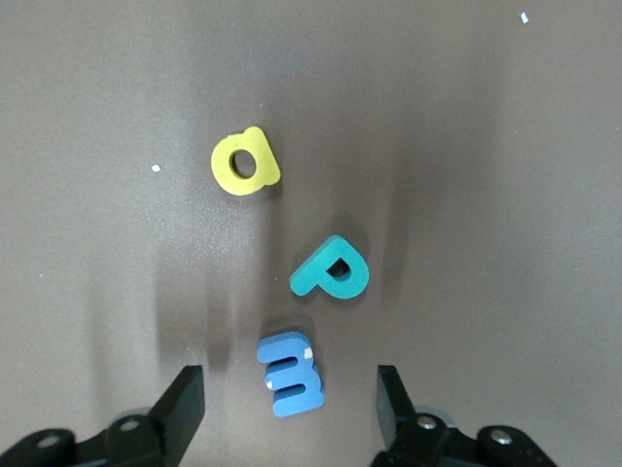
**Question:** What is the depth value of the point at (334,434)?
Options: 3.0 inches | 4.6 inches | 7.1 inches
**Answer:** 7.1 inches

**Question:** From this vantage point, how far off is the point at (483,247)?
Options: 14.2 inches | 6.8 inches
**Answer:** 6.8 inches

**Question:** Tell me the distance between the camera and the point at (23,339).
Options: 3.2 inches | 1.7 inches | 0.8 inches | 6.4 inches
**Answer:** 6.4 inches

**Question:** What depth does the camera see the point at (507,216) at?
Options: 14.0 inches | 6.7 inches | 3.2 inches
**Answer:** 6.7 inches

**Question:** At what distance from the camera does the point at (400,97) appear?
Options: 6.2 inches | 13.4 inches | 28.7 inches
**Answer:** 6.2 inches

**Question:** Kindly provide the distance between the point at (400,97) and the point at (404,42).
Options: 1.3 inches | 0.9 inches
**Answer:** 0.9 inches

